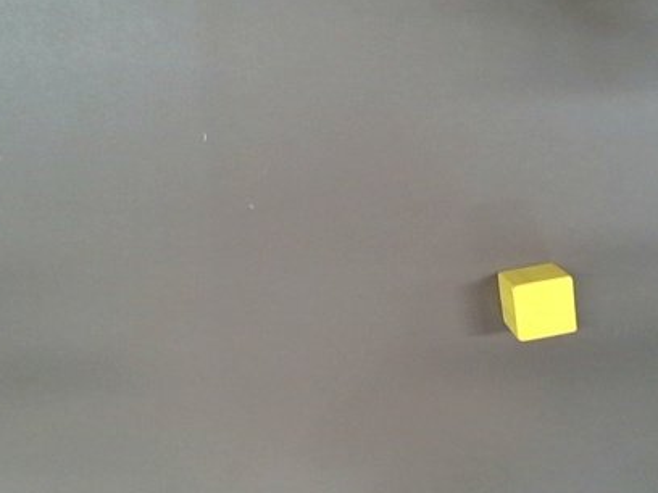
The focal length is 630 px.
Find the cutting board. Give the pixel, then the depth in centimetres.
There isn't a cutting board in this view.

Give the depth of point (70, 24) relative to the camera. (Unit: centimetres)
50.5cm

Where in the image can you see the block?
(537, 303)

